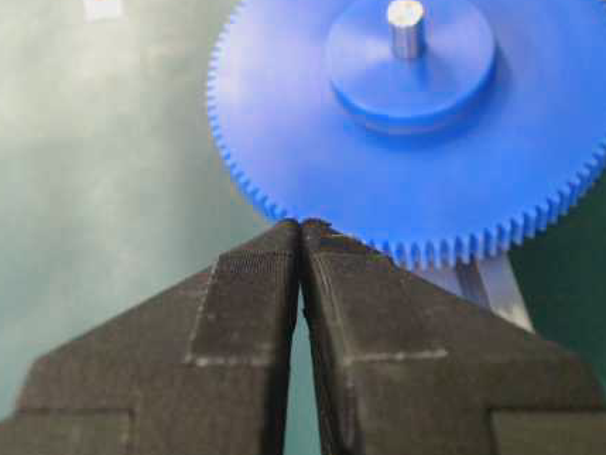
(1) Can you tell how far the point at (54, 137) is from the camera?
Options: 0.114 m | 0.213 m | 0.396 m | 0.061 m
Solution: 0.396 m
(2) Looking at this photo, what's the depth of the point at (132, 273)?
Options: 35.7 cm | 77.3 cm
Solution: 35.7 cm
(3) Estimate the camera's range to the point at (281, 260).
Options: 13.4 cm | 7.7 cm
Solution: 13.4 cm
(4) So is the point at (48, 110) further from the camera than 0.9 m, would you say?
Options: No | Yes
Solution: No
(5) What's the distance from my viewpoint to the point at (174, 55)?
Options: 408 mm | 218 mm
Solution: 408 mm
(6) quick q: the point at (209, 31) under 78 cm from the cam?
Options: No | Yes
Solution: Yes
